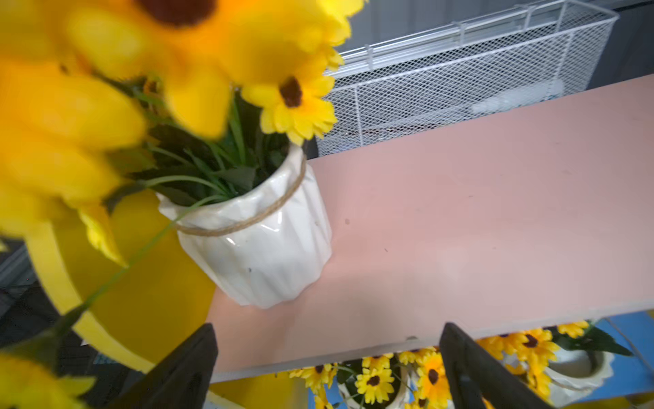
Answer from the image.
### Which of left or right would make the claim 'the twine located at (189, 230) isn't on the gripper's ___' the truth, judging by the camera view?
right

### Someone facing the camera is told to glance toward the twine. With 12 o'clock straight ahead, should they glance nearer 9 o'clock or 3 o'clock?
3 o'clock

